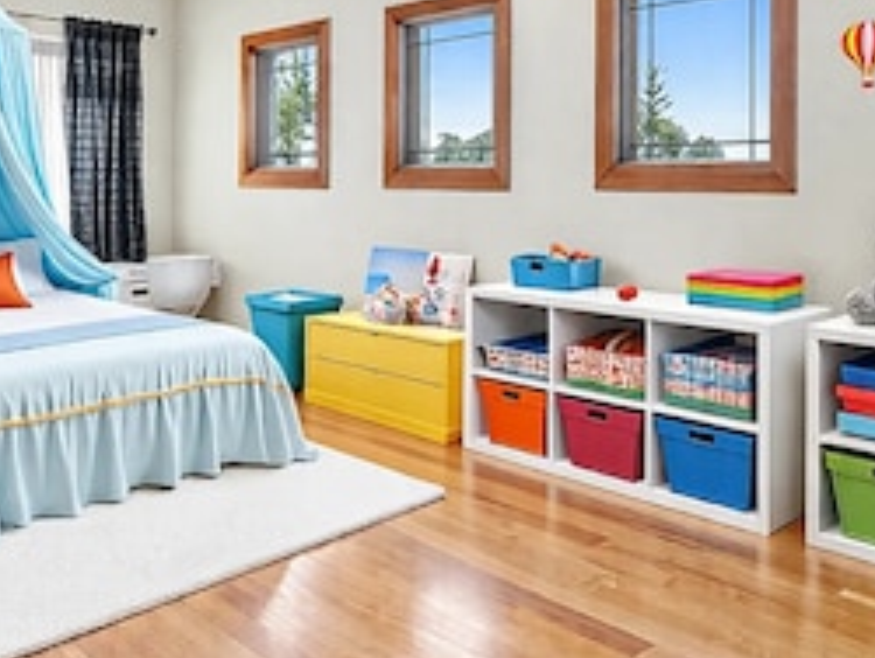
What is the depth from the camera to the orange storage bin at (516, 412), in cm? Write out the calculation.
Opposite edges: (514, 382), (514, 451)
Physical span parallel to the image plane ≈ 29.1 cm
Span in the image = 451 - 382 = 69 px
Focal length ≈ 1000 px
Distance = focal length * physical span / span in the image = 1000 * 29.1 / 69 = 421.7 cm
